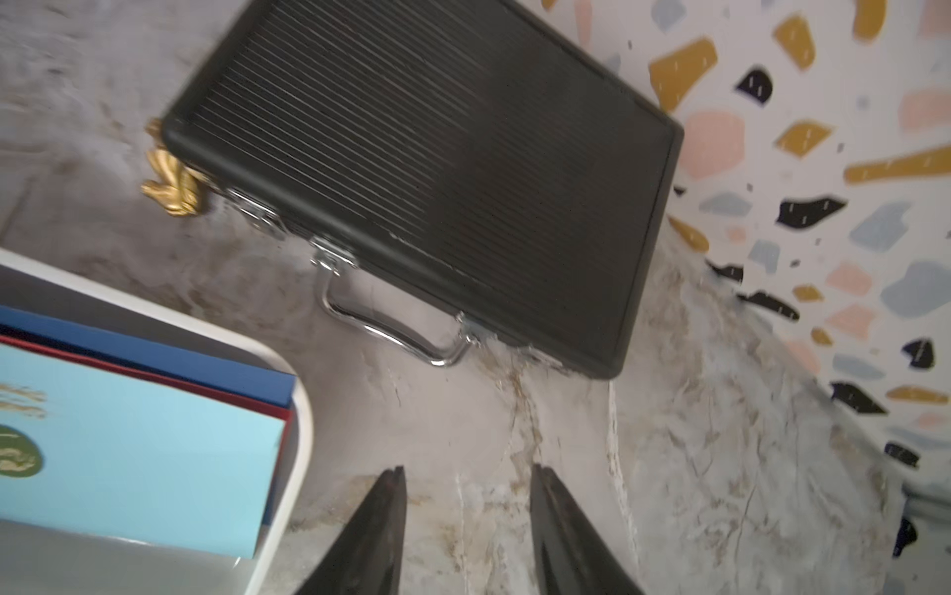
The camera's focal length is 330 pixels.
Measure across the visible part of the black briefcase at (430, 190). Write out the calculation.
True size ≈ 24.4 cm
Endpoints: (338, 316), (550, 29)
Size in pixels = √((550 − 338)² + (316 − 29)²) = 357 px
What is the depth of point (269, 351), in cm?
16.3
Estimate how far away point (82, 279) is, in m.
0.146
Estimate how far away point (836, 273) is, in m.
0.296
